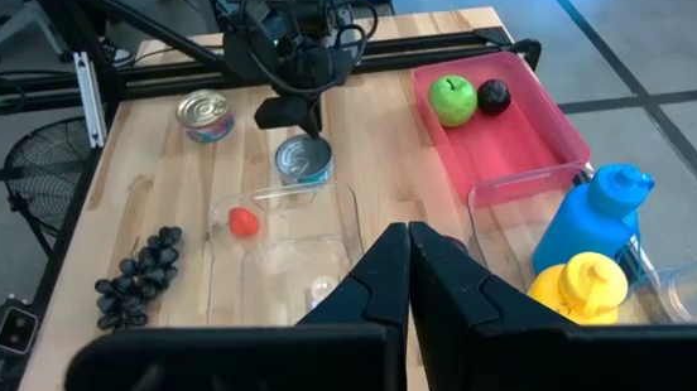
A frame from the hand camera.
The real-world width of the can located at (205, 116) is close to 3in.
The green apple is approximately 3in in width.
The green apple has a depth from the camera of 25in.
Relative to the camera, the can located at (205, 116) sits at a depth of 26in.
